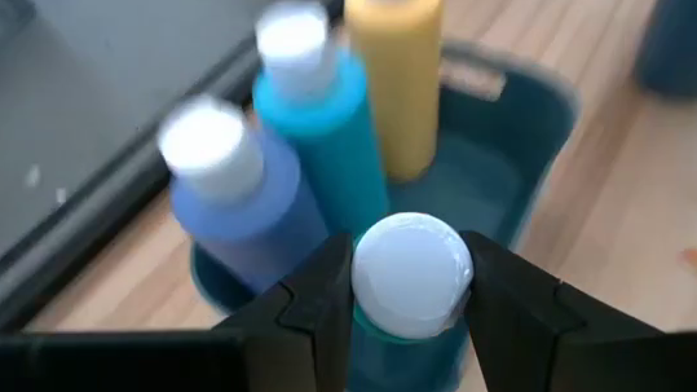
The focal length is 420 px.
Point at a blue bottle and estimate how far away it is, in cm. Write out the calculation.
Location: (243, 203)
Opposite edges: (191, 233), (282, 142)
Span in the image = √((282 - 191)² + (233 - 142)²) = 129 px
True span ≈ 4.7 cm
Depth = focal length · true span / span in the image = 420 · 4.7 / 129 = 15.3 cm
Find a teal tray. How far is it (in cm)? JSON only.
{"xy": [502, 136], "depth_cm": 28.6}
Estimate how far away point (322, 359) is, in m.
0.068
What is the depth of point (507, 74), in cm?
25.4
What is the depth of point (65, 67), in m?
1.724
